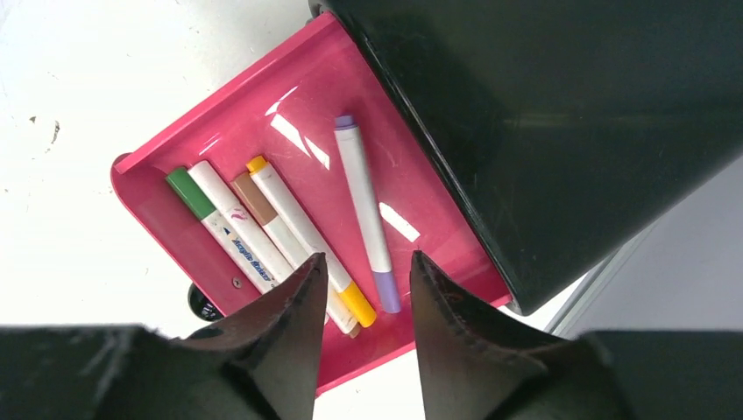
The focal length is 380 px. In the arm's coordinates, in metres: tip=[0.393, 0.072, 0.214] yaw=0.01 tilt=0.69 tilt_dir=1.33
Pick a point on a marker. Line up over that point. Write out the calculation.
Marker: pixel (349, 140)
Spot straight below the gripper: (345, 216)
Error right in the picture ≈ 0.000 m
Error up in the picture ≈ 0.044 m
Picture right, in the arm's axes = (cos(yaw), sin(yaw)) = (cos(0.01), sin(0.01)) = (1.000, 0.010)
Picture up, in the arm's axes = (-sin(yaw), cos(yaw)) = (-0.010, 1.000)
Move = error right × picture right + error up × picture up = 0.000 × (1.000, 0.010) + 0.044 × (-0.010, 1.000) = (0.000, 0.044) m
New position = tip + move = (0.393, 0.072) + (0.000, 0.044) = (0.393, 0.116) m
Length of the move = √(0.000² + 0.044²) = 0.044 m
Lined up before the move (within 0.02 m)? 0.044 ≥ 0.02, so no
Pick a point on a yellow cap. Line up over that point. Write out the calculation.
Yellow cap: pixel (351, 297)
Spot straight below the gripper: (345, 216)
Error right in the picture ≈ 0.002 m
Error up in the picture ≈ -0.050 m
Picture right, in the arm's axes = (cos(yaw), sin(yaw)) = (cos(0.01), sin(0.01)) = (1.000, 0.010)
Picture up, in the arm's axes = (-sin(yaw), cos(yaw)) = (-0.010, 1.000)
Move = error right × picture right + error up × picture up = 0.002 × (1.000, 0.010) + (-0.050) × (-0.010, 1.000) = (0.003, -0.050) m
New position = tip + move = (0.393, 0.072) + (0.003, -0.050) = (0.396, 0.022) m
Length of the move = √(0.003² + (-0.050)²) = 0.050 m
Lined up before the move (within 0.02 m)? 0.050 ≥ 0.02, so no
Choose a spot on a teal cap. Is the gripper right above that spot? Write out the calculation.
Teal cap: pixel (179, 178)
Spot straight below the gripper: (345, 216)
Error right in the picture ≈ -0.090 m
Error up in the picture ≈ 0.024 m
Picture right, in the arm's axes = (cos(yaw), sin(yaw)) = (cos(0.01), sin(0.01)) = (1.000, 0.010)
Picture up, in the arm's axes = (-sin(yaw), cos(yaw)) = (-0.010, 1.000)
Move = error right × picture right + error up × picture up = -0.090 × (1.000, 0.010) + 0.024 × (-0.010, 1.000) = (-0.090, 0.023) m
New position = tip + move = (0.393, 0.072) + (-0.090, 0.023) = (0.303, 0.095) m
Length of the move = √((-0.090)² + 0.023²) = 0.093 m
Lined up (within 0.02 m)? 0.093 ≥ 0.02, so no
